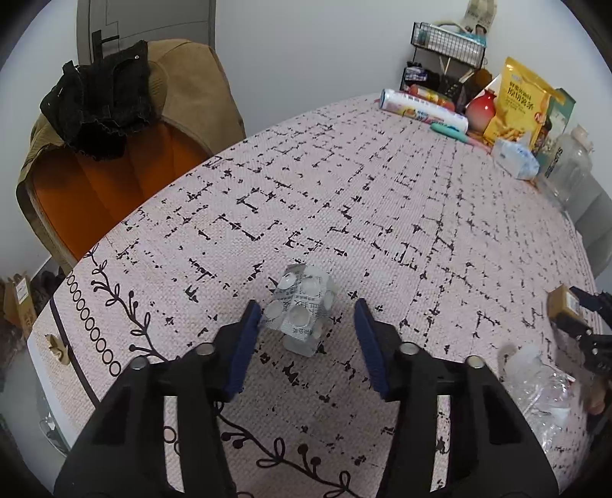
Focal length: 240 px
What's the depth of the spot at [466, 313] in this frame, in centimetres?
It's 14.4 cm away.
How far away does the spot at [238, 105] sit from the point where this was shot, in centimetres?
130.9 cm or so.
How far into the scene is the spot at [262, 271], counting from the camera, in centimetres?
Roughly 15.5 cm from the viewpoint.
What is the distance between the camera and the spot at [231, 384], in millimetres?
61 mm from the camera.
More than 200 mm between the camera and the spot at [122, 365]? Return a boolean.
False
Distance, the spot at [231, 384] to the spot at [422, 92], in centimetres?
I get 59.3 cm.
